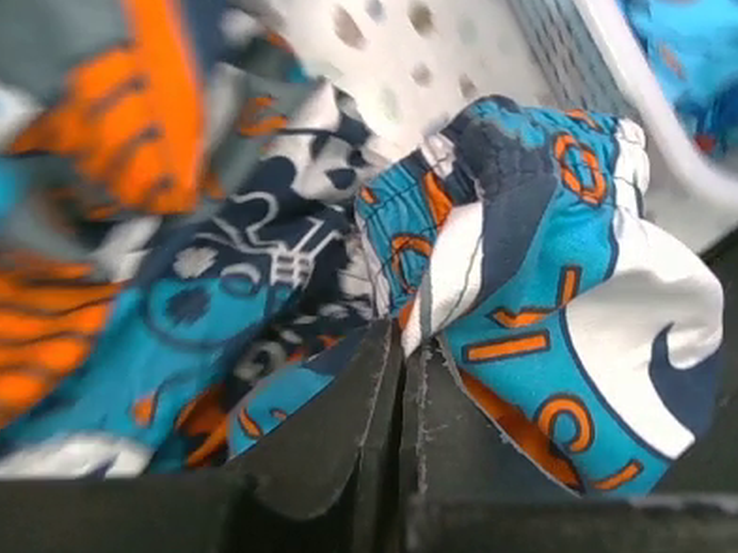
Seen from the camera, the shorts at column 558, row 284 lies at a depth of thirteen centimetres.
Seen from the camera, the surface at column 401, row 81 lies at a depth of thirty-five centimetres.
Seen from the camera, the surface at column 488, row 134 lies at a depth of fourteen centimetres.
Seen from the camera, the surface at column 196, row 34 lies at a depth of nineteen centimetres.
Seen from the camera, the surface at column 688, row 134 lies at a depth of twenty-eight centimetres.
Seen from the camera, the surface at column 671, row 245 lies at a depth of fourteen centimetres.
